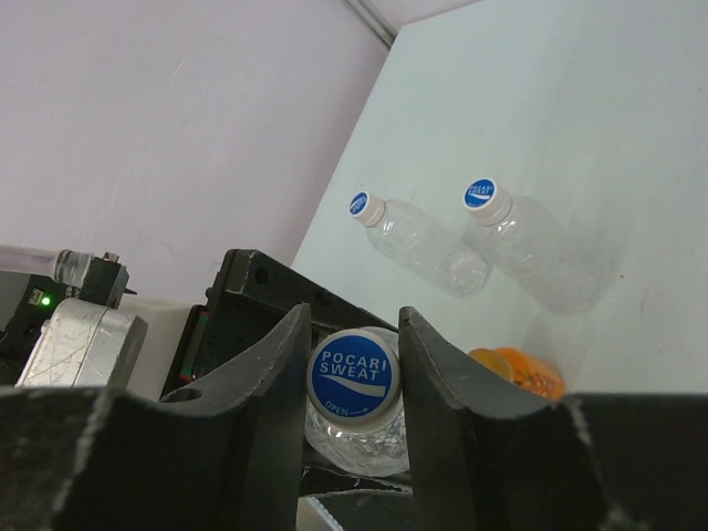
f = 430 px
> 150 centimeters: is the spot at pixel (131, 188) farther than that from the camera? Answer yes or no.
No.
> 4 centimeters: is the spot at pixel (435, 516) farther than that from the camera? Answer yes or no.
Yes.
> 100 centimeters: is the spot at pixel (483, 25) farther than that from the camera? Answer yes or no.
No.
> 3.6 centimeters: is the spot at pixel (431, 505) farther than that from the camera? Answer yes or no.
Yes.
